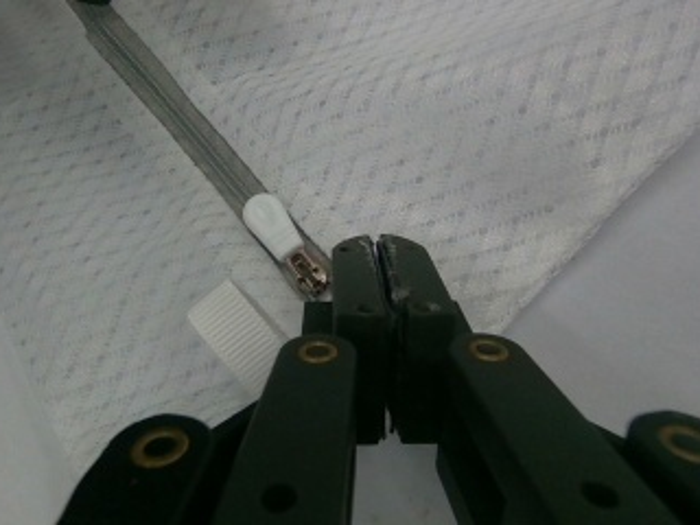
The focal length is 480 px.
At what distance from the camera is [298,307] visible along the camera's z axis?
101 mm

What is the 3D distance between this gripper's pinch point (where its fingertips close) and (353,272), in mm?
28

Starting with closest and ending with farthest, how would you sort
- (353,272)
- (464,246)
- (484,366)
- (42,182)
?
(484,366) < (353,272) < (464,246) < (42,182)

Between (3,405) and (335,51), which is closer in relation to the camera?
(3,405)

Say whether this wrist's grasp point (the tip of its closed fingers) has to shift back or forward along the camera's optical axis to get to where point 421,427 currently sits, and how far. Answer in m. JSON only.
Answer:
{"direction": "back", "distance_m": 0.037}

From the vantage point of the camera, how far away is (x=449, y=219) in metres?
0.108

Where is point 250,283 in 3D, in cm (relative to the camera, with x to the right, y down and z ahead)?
(-2.2, 0.5, 10.7)

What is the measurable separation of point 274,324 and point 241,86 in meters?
0.088

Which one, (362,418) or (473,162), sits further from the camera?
(473,162)

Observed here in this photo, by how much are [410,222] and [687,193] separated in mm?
65

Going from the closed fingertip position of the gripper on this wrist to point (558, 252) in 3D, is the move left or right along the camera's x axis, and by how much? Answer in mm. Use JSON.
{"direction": "right", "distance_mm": 40}

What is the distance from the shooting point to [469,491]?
6.6 cm

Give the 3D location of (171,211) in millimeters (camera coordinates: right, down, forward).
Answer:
(-51, -15, 136)

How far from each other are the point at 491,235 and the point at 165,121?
0.349 feet

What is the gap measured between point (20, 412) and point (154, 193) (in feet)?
0.224

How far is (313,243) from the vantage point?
0.362 ft

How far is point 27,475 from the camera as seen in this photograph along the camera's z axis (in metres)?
0.116

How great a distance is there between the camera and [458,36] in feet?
0.465

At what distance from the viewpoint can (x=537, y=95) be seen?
0.126 metres

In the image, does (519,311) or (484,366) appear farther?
(519,311)

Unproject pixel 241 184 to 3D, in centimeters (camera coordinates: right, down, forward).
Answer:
(-3.1, -2.2, 13.4)

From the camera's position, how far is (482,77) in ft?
0.433

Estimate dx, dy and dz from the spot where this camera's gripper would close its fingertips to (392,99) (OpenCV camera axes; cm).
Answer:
(0.4, -5.3, 2.3)

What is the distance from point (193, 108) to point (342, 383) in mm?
119

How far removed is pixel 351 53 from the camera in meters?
0.149

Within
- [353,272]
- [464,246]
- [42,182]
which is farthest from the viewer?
[42,182]

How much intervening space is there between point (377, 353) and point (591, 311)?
2.21 inches
